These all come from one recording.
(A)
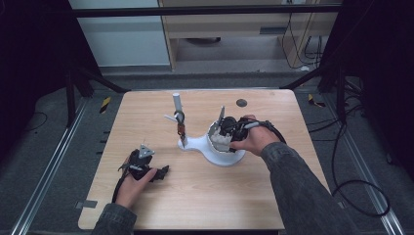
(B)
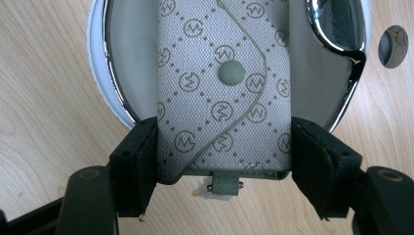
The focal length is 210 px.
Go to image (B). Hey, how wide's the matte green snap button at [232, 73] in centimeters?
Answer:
Somewhere near 1.0 centimeters.
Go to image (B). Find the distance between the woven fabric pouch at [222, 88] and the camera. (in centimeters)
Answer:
Approximately 8.2 centimeters.
